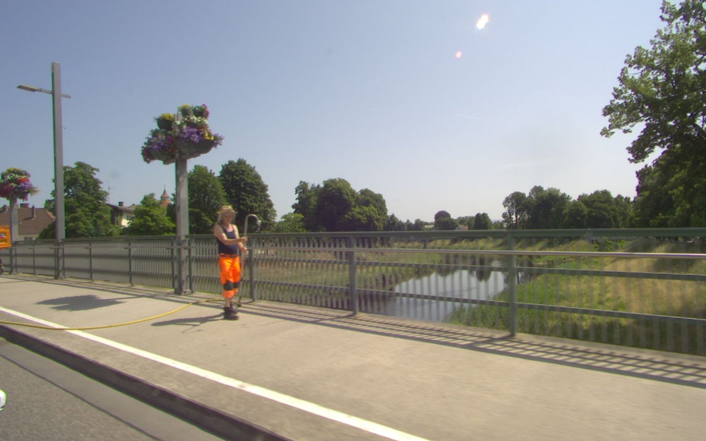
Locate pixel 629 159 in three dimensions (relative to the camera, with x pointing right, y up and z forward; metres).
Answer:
(22.88, 4.83, 33.07)

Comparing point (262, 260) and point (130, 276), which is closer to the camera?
point (262, 260)

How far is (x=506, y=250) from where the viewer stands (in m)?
5.00

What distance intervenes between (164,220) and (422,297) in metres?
63.2

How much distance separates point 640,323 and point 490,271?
3205cm

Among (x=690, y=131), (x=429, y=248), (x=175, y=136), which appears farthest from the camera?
(x=690, y=131)

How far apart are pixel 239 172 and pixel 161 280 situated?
66946mm

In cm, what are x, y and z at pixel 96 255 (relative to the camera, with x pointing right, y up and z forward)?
(-764, -102, 1232)

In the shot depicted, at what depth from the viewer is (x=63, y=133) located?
1416cm

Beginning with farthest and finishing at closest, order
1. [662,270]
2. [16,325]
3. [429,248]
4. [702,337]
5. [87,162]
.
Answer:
[87,162] → [662,270] → [702,337] → [16,325] → [429,248]

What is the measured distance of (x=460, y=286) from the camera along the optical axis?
537 cm

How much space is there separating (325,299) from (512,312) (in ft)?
86.6

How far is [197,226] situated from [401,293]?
6543 cm

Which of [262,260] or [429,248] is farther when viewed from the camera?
[262,260]

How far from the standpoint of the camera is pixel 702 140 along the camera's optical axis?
27.1 metres

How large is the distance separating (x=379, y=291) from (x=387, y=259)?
0.52 meters

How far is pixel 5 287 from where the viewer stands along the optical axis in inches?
449

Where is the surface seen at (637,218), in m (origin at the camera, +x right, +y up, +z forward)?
(54.27, 0.38, 75.92)

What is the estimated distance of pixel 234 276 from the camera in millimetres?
6822

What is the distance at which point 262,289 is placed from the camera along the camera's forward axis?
7.63m

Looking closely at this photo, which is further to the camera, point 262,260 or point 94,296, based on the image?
point 94,296

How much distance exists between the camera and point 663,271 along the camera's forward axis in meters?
47.2

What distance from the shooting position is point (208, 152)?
933 cm
